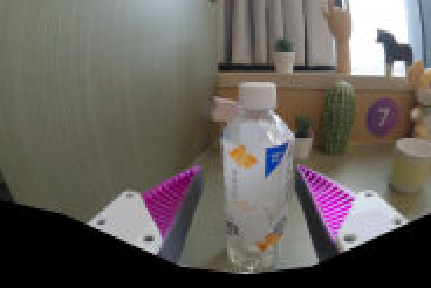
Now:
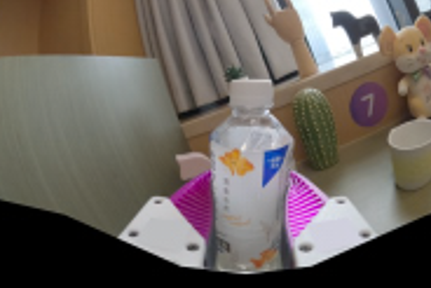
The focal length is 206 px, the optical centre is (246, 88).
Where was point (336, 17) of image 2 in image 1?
[381, 35]
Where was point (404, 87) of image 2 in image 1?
[416, 114]
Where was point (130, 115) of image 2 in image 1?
[186, 46]
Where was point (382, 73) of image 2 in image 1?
[402, 96]
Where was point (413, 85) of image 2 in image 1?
[423, 116]
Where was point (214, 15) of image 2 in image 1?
out of view
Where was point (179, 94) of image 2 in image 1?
[218, 47]
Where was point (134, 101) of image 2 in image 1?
[193, 35]
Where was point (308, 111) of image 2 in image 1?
[339, 99]
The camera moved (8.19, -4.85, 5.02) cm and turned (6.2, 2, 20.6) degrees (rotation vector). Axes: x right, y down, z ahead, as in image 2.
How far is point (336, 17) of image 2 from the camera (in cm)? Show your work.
Match in image 1: (381, 35)
Lens distortion: too large to triangulate
Depth ≈ 53.2 cm
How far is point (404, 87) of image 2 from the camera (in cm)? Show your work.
Match in image 1: (416, 114)
Lens distortion: too large to triangulate
Depth ≈ 37.5 cm
